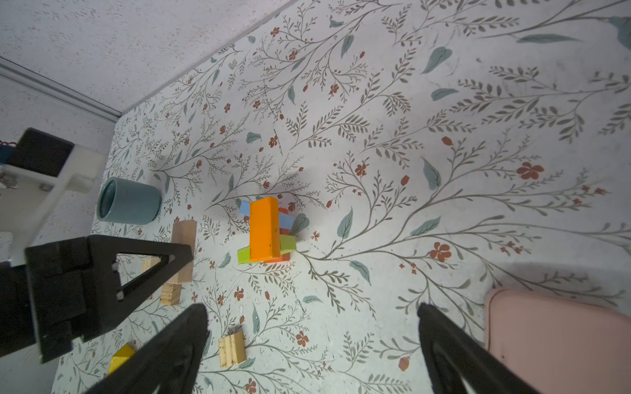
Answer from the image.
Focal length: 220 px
Prompt: I need to know whether the grey-blue mug is less than 10 in from the hand's fingertips. True or false?
Response: false

Prompt: Robot self-check: advance 9 in in gripper direction; still short of the orange block? True or false?
Response: false

Prompt: Compared with the jaws, is the orange block on the left or the right?
Response: My answer: left.

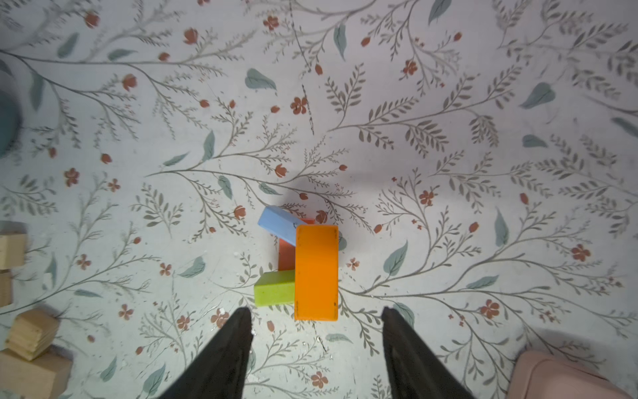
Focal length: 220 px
Prompt: I need to know whether the long orange painted wood block at (316, 273) is less than 4 in from the hand's fingertips. True or false?
Response: true

Prompt: Robot self-check: advance 2 in in gripper direction; still short of the red painted wood block at (286, 257)? True or false?
Response: true

Prompt: Compared with the jaws, is the light blue painted wood block at (277, 224) on the left or the right?
Response: My answer: left.

